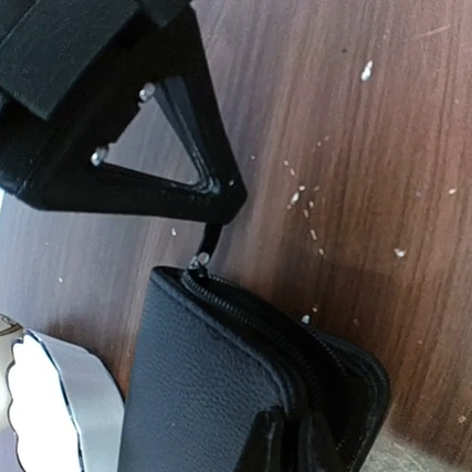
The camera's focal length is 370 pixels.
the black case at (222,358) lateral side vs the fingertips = left
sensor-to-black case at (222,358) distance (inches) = 4.3
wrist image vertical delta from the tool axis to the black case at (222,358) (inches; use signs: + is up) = 0.3
